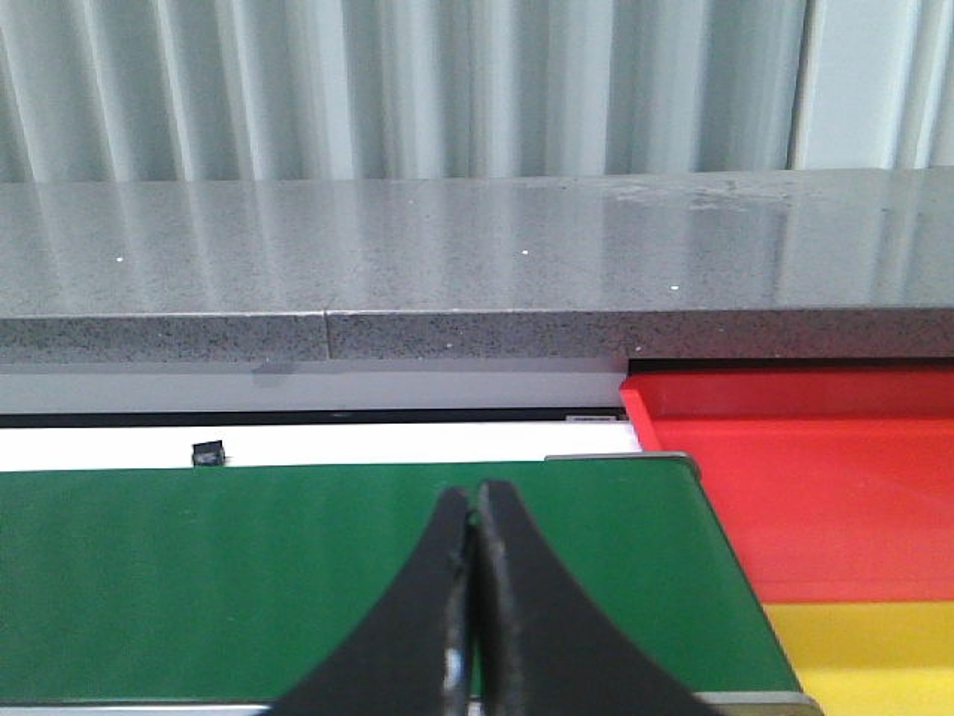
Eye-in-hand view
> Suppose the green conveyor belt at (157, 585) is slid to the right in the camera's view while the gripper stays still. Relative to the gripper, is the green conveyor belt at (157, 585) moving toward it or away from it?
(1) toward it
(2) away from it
(1)
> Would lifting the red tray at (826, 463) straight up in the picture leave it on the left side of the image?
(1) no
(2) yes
(1)
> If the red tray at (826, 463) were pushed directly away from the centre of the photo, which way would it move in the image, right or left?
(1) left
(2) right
(2)
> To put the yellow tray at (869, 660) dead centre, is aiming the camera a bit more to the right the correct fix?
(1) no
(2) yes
(2)
